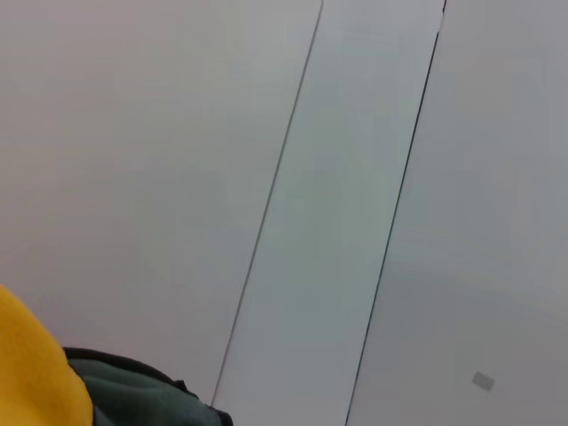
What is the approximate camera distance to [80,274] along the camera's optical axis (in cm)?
41.1

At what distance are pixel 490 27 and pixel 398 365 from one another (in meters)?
0.616

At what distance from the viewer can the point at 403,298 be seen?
0.912m

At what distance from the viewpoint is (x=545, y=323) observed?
2.729 ft

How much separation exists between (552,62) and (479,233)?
31.8 cm

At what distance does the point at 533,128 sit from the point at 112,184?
744 mm

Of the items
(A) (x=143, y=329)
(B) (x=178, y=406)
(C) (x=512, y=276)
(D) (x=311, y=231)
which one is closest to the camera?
(B) (x=178, y=406)

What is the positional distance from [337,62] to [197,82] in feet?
0.873

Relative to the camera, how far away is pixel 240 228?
0.566 metres

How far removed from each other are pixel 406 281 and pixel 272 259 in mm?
372

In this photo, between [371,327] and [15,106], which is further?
[371,327]

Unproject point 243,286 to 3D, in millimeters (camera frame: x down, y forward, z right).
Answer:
(76, 584, -37)

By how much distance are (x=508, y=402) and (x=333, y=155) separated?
0.466 m

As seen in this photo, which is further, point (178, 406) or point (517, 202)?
point (517, 202)

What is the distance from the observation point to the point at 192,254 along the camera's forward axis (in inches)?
20.03

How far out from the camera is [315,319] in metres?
0.744

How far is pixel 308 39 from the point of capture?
630 millimetres

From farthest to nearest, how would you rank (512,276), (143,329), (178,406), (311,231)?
(512,276) > (311,231) > (143,329) > (178,406)

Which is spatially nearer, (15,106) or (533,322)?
(15,106)

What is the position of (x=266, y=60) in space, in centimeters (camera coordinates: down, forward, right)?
(-16.2, 56.7, -1.2)

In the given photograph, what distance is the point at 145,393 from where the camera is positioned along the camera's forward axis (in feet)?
1.114

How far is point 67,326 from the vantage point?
1.332 feet

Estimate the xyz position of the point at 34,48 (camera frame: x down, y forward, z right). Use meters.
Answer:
(-0.110, 0.359, -0.160)
